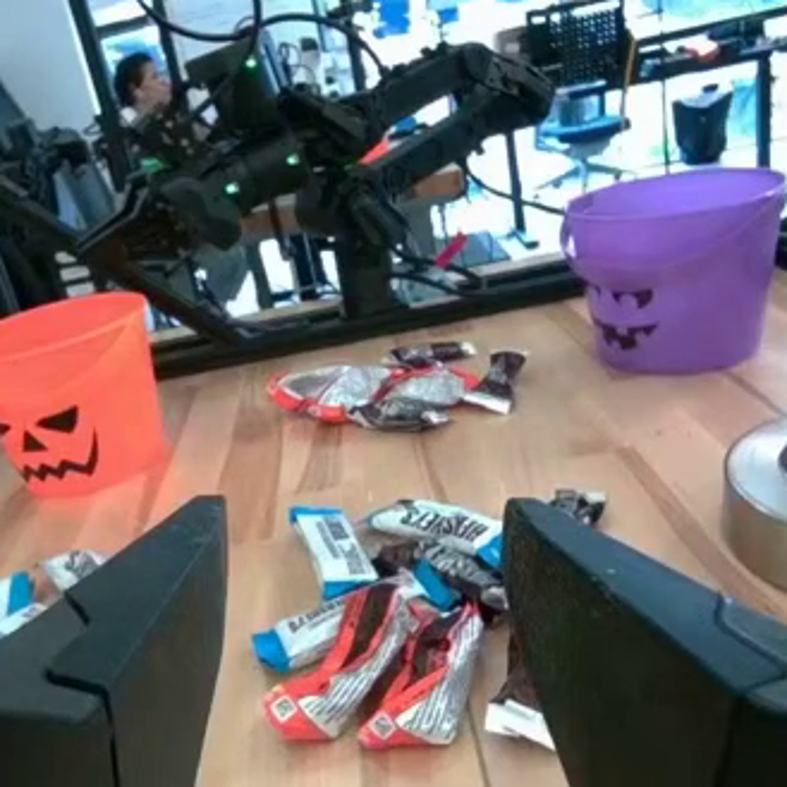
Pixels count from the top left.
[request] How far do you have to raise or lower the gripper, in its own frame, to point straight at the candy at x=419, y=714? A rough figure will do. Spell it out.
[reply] One hundred fifty-three millimetres down
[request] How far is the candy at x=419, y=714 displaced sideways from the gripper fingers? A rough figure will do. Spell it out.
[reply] Twenty-nine millimetres to the right
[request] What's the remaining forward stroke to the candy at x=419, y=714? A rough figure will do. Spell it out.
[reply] One hundred thirty-seven millimetres
